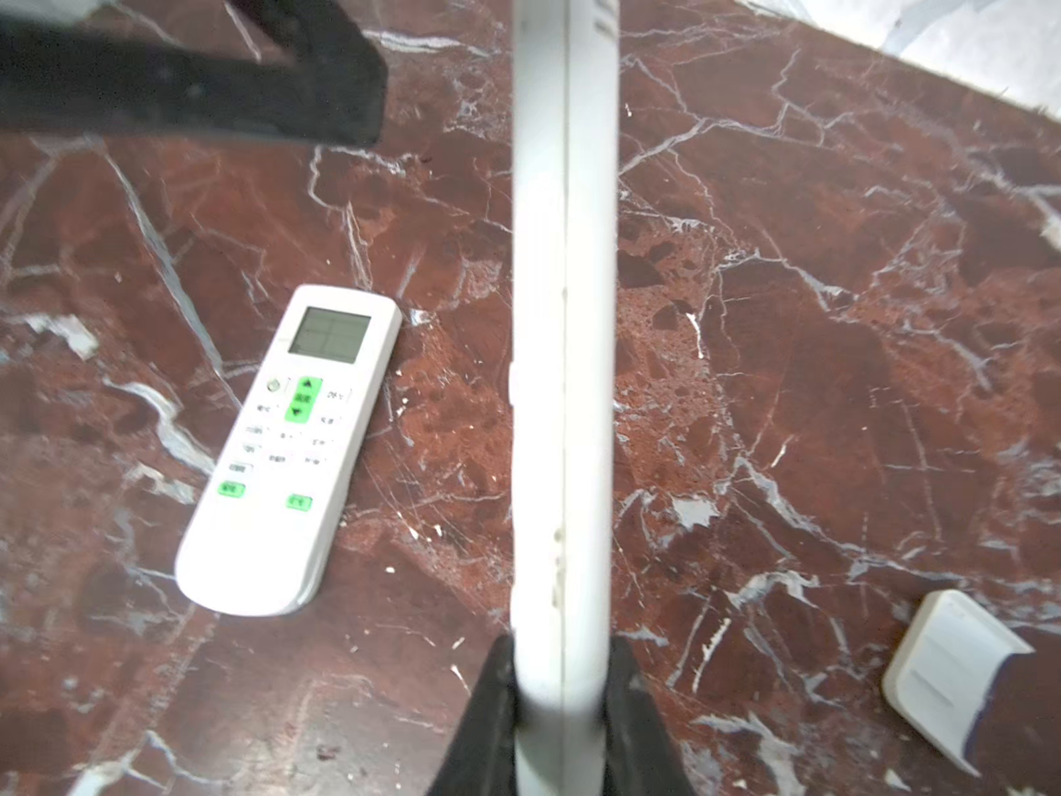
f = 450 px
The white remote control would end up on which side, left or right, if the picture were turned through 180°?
right
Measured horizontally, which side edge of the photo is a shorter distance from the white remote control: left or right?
left
